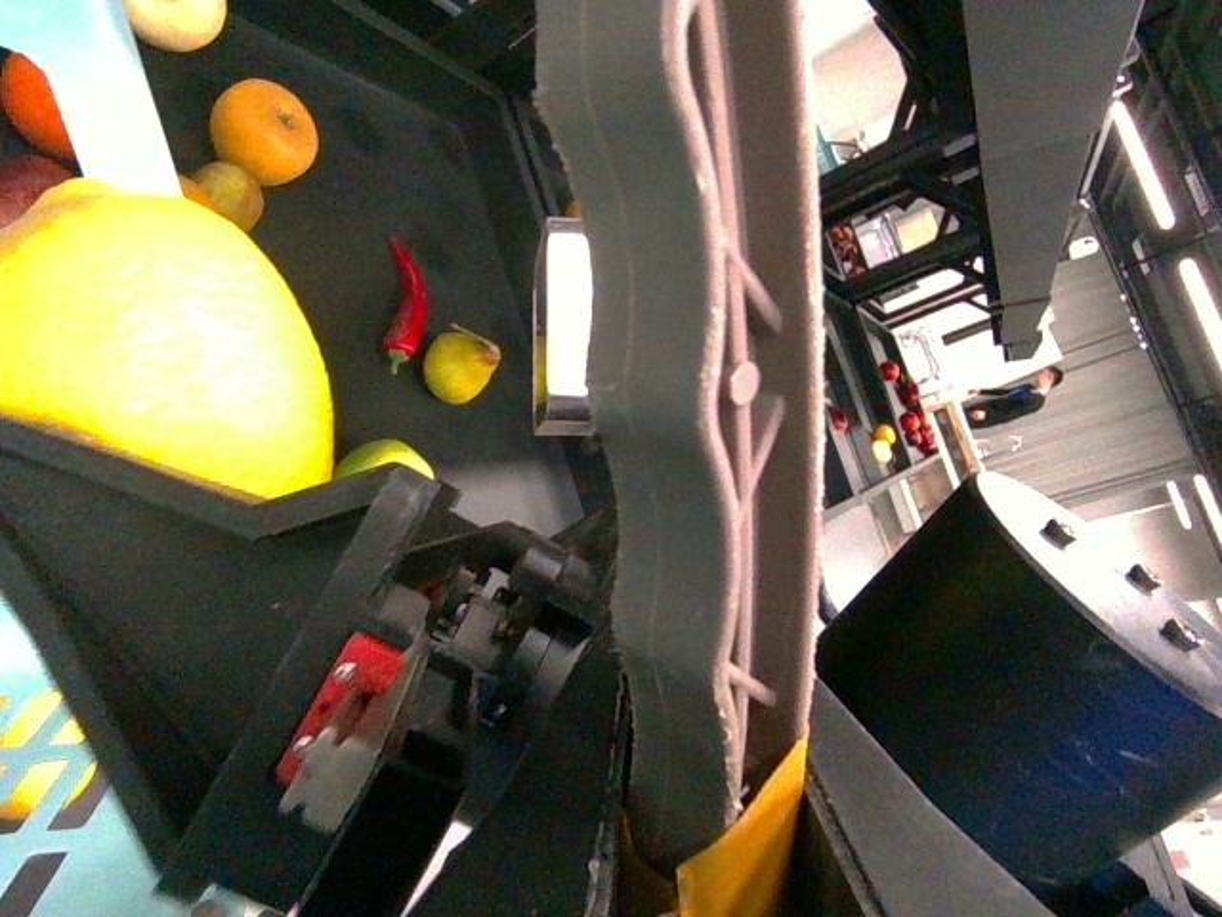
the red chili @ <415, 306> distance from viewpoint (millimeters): 749
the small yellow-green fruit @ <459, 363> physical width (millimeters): 66
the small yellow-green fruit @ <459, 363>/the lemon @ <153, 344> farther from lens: small yellow-green fruit
